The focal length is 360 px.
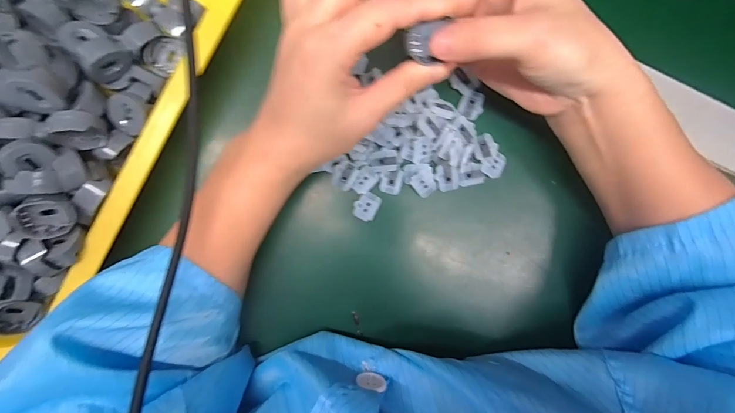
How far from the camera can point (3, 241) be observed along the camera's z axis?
212 mm

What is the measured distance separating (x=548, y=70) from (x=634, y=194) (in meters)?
0.106

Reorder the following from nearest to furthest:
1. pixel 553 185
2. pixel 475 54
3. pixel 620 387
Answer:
pixel 475 54 → pixel 620 387 → pixel 553 185

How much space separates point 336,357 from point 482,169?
17.7 centimetres

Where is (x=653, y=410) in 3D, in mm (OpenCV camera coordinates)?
(160, 114, 199)

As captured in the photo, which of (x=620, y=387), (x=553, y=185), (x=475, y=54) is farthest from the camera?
(x=553, y=185)

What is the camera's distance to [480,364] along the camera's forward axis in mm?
233

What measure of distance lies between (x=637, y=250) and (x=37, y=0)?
1.356 ft

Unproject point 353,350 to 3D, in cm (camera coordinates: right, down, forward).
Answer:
(-1.0, 10.3, 25.6)

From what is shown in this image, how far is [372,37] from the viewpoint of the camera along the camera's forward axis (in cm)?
17.2

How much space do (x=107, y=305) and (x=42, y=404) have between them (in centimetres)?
5.8

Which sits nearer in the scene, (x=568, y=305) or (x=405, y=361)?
(x=405, y=361)

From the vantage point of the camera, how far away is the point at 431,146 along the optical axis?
0.876 feet

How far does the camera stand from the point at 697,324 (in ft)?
0.672

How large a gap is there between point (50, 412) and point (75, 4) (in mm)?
245

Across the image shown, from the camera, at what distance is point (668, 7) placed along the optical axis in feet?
1.022

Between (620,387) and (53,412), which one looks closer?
(53,412)

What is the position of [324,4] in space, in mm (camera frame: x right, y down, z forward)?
(-21, -98, 174)

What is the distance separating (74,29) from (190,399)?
23.8 cm

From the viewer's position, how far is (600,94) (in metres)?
0.202

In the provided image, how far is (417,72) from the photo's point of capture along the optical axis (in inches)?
7.84

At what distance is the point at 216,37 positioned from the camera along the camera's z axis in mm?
238
